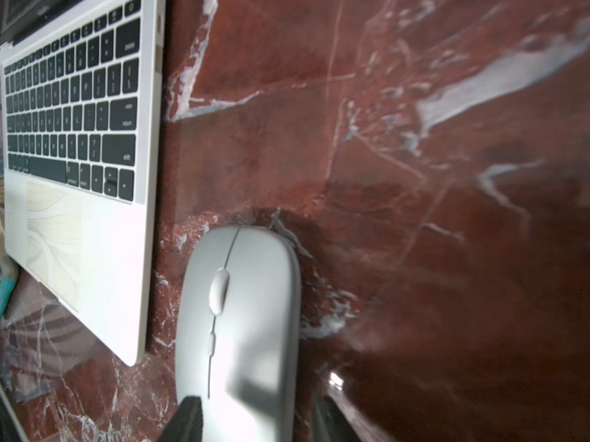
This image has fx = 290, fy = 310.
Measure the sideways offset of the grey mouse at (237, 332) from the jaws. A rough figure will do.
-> Left: 7 millimeters
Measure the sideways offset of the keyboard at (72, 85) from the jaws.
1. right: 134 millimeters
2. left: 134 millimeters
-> 2
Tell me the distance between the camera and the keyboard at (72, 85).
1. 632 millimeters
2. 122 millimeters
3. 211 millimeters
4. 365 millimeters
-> 3
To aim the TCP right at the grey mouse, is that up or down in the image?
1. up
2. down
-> 1
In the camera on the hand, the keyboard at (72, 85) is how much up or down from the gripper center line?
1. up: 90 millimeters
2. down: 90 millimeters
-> 1
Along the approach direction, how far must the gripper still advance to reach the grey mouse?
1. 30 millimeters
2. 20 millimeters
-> 2
